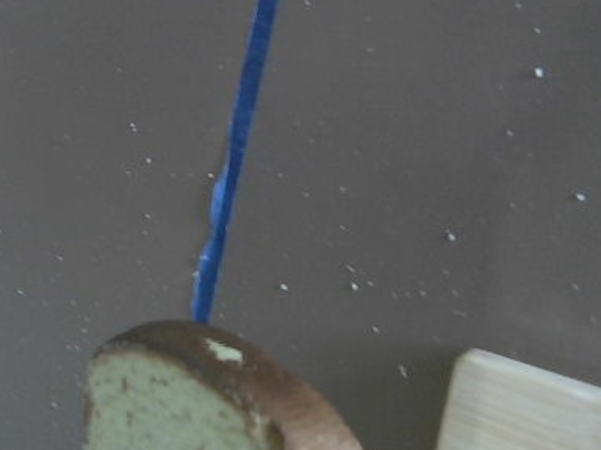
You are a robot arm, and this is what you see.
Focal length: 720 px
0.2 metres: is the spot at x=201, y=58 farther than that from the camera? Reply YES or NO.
YES.
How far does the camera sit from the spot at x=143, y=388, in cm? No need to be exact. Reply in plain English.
The spot at x=143, y=388 appears at a camera distance of 17 centimetres.
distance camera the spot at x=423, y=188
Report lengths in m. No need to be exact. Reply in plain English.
From where the picture was taken, the spot at x=423, y=188 is about 0.26 metres away.
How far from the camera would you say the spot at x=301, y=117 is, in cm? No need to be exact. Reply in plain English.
Seen from the camera, the spot at x=301, y=117 lies at a depth of 29 centimetres.
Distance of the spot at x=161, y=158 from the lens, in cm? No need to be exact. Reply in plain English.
Relative to the camera, the spot at x=161, y=158 sits at a depth of 32 centimetres.
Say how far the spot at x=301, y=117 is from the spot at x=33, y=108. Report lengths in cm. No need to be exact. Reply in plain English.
Taking depth into account, the spot at x=301, y=117 and the spot at x=33, y=108 are 15 centimetres apart.
